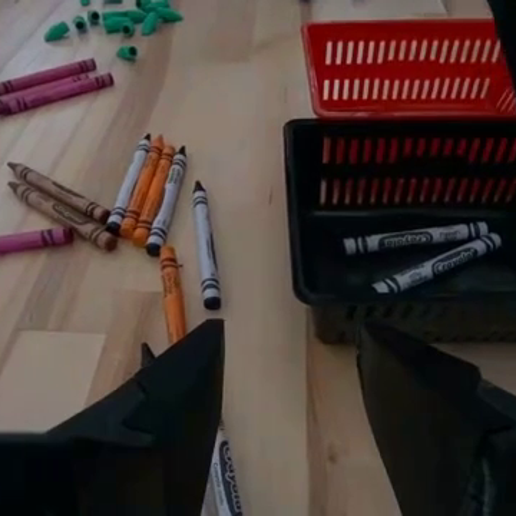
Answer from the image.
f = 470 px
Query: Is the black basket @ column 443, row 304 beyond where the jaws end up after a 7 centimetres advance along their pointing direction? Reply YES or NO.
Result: NO
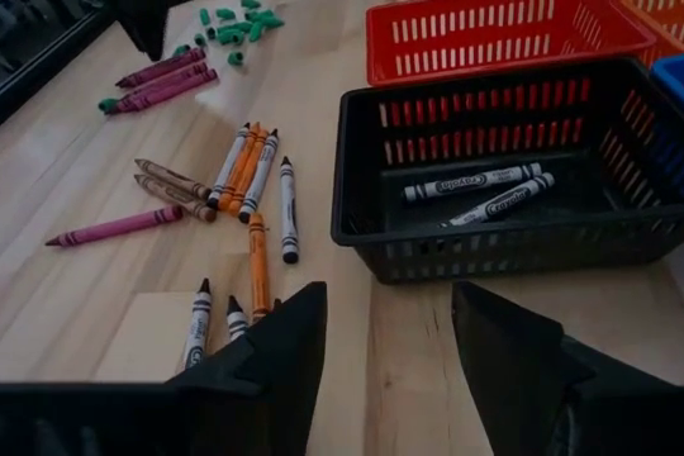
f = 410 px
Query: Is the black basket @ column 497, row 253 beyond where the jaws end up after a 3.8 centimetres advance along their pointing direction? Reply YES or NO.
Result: YES
